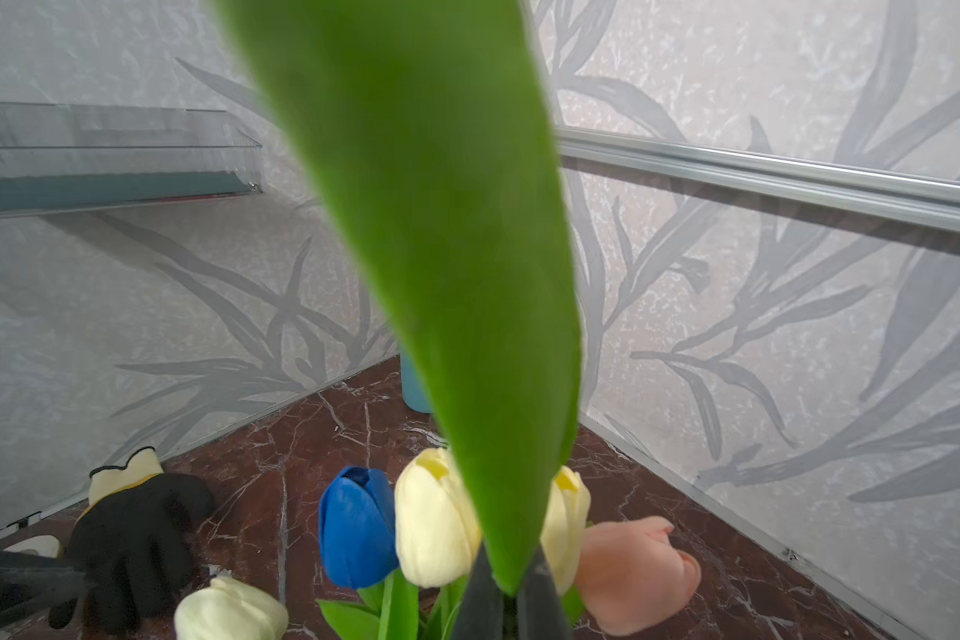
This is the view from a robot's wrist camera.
Q: what is distance of the orange bloom at (636,580) to the camera
Use millimetres.
A: 134 mm
Q: How wide is the orange bloom at (636,580) from the gripper's point of view in millimetres?
A: 38 mm
